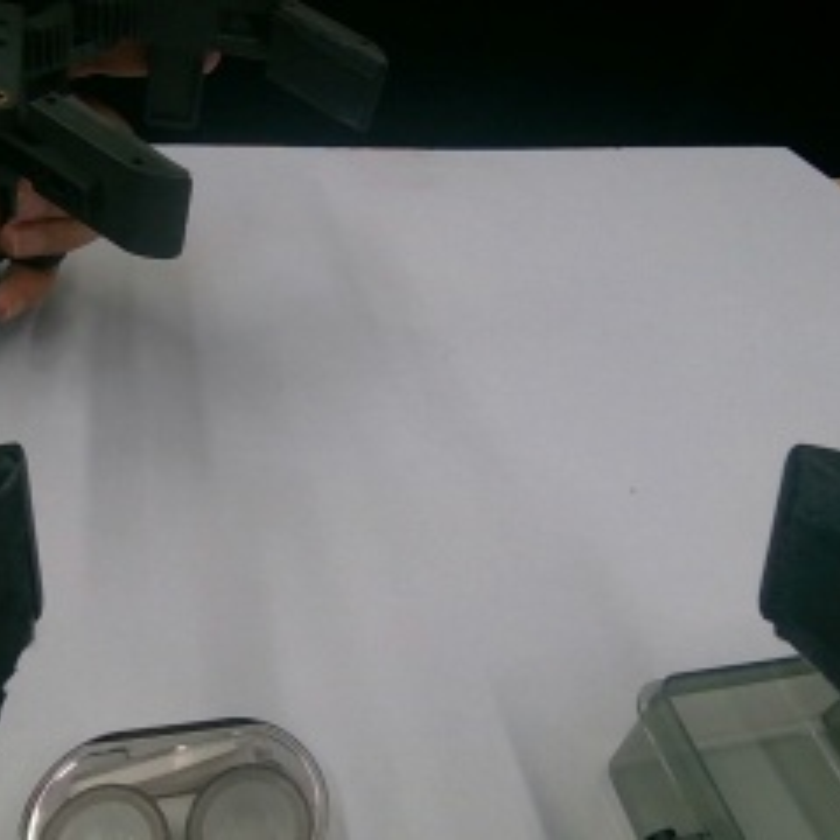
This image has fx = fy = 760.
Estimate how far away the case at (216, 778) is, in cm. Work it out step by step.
Real size: about 6.1 cm
Edge pixels: (43, 778), (323, 778)
Apparent size = 323 - 43 = 280 px
Distance = focal length * real size / apparent size = 760 * 6.1 / 280 = 16.6 cm
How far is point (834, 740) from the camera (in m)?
0.196
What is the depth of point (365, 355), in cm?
30.5
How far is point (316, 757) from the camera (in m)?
0.186
